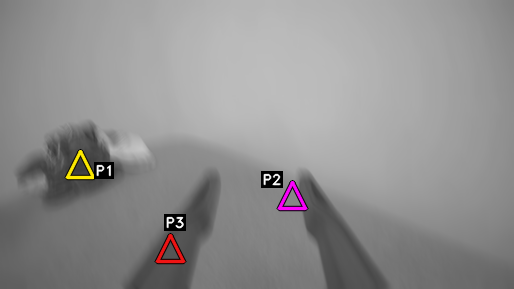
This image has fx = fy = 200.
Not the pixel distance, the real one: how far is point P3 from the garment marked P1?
Roughly 0.417 meters in a straight line.
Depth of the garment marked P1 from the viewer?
Maybe 0.360 meters.
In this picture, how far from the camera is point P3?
I'd estimate 0.067 meters.
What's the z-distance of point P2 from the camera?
About 0.367 meters.
